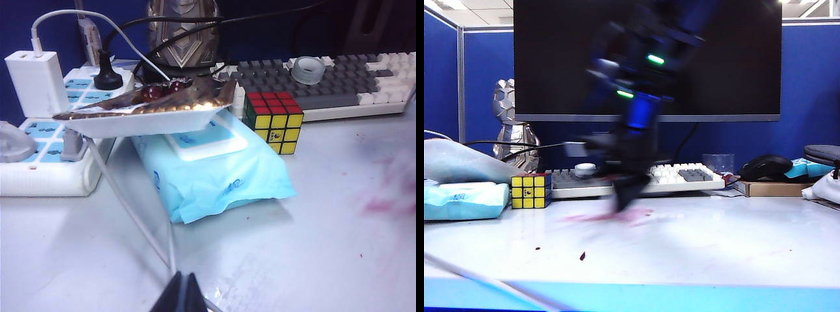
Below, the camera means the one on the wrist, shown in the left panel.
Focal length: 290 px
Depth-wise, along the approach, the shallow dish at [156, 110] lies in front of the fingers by 13.4 centimetres.
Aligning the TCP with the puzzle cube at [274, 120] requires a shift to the right.
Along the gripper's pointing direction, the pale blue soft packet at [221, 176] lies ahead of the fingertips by 14.4 centimetres.
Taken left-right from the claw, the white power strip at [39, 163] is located 15.7 centimetres to the left.
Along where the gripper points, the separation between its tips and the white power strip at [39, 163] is 17.6 centimetres.
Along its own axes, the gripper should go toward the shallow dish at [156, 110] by 3.2 centimetres to the left and 0.6 centimetres up.
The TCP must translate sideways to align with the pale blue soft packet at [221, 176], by 1.4 centimetres to the right.
